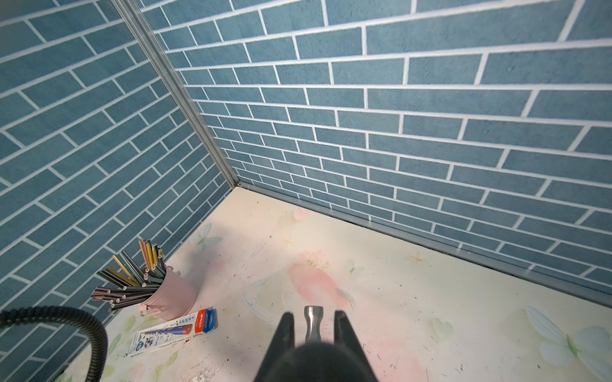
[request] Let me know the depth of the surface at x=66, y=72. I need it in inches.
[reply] 17.9
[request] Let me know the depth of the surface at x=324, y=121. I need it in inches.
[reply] 18.1
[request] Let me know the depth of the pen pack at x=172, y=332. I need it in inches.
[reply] 19.5
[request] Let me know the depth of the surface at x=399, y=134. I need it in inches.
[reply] 15.6
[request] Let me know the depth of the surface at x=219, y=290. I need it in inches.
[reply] 21.8
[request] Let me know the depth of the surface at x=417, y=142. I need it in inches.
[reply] 15.2
